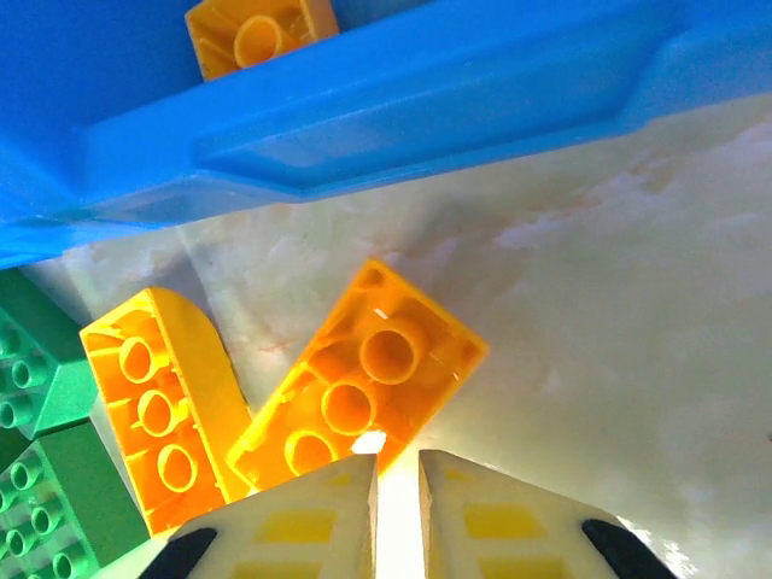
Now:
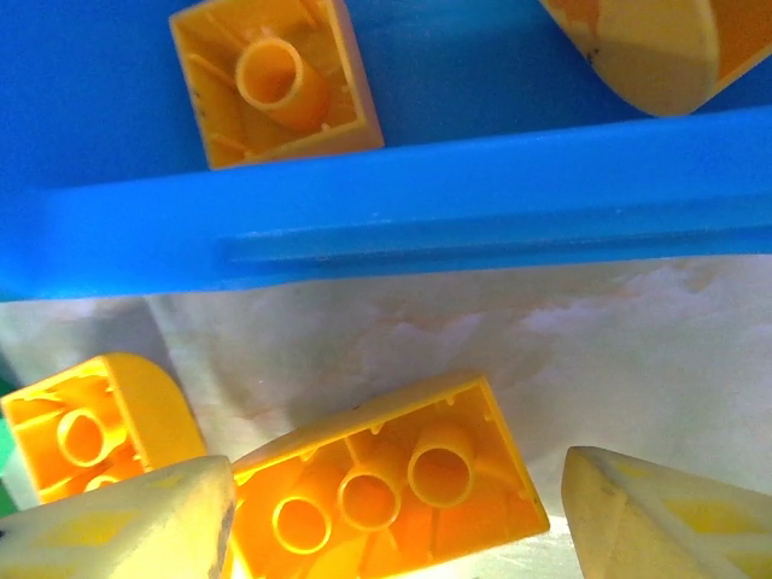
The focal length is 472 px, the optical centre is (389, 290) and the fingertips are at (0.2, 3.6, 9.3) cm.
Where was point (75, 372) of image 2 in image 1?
[128, 306]
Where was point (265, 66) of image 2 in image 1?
[257, 45]
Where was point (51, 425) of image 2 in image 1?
[115, 354]
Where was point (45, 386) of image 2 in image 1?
[109, 321]
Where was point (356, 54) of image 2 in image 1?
[324, 9]
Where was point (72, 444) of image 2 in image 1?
[130, 366]
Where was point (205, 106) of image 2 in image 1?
[211, 74]
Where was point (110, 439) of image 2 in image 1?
[156, 361]
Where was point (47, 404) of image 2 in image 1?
[114, 340]
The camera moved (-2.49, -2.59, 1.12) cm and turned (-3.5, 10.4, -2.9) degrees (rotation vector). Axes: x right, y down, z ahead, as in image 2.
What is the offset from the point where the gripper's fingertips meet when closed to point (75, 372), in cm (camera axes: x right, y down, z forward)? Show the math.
Same point in image 1: (128, 306)
Lens distortion: small
Without the rotation = (128, 306) rotated by (3.5, -10.4, 2.9) degrees = (2, 260)
Parallax in y = 260 - 372 = -112 px
Pixels from centre = 260 - 290 = -30 px
Depth = (focal length * move down - pixels from centre * move ahead) / parallax = (472 * (-2.59) - (-30) * 1.12) / (-112) = (-1222.48 - (-33.6)) / (-112) = -1188.88 / (-112) = 10.6 cm
Right of the camera ~ -7.2 cm
Down from the camera ~ 1.9 cm
From the fingertips = (right, down, depth) - fingertips = (-7.2, 1.9, 10.6) - (0.2, 3.6, 9.3) = (-7.4, -1.7, 1.3) cm
Between the fingers? no
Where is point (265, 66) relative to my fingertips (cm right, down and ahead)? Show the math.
Same point in image 1: (257, 45)
Lens distortion: small
Without the rotation = (257, 45) rotated by (3.5, -10.4, 2.9) degrees = (167, -22)
Parallax in x = 167 - 265 = -98 px
Pixels from centre = 167 - 389 = -222 px
Depth = (focal length * move right - pixels from centre * move ahead) / parallax = (472 * (-2.49) - (-222) * 1.12) / (-98) = (-1175.28 - (-248.64)) / (-98) = -926.64 / (-98) = 9.5 cm
Right of the camera = (x - centre x) * depth / focal length = (265 - 389) * 9.5 / 472 = -2.5 cm
Down from the camera = (y - centre y) * depth / focal length = (66 - 290) * 9.5 / 472 = -4.5 cm
From the fingertips = (right, down, depth) - fingertips = (-2.5, -4.5, 9.5) - (0.2, 3.6, 9.3) = (-2.7, -8.1, 0.2) cm
Between the fingers? no
